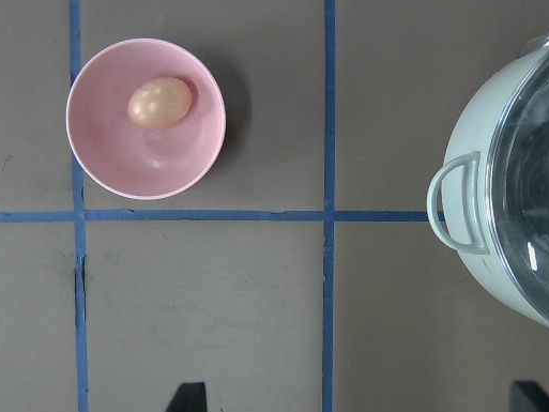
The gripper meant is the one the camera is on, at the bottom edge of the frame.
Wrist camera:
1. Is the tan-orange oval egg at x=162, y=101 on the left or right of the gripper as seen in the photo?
left
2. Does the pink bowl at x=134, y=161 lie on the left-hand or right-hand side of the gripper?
left
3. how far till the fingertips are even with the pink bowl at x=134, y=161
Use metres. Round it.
0.31m
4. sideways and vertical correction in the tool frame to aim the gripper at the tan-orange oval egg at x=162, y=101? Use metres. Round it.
0.15m to the left, then 0.13m up
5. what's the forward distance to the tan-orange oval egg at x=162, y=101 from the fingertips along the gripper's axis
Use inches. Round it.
11in
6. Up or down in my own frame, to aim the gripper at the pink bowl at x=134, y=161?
up
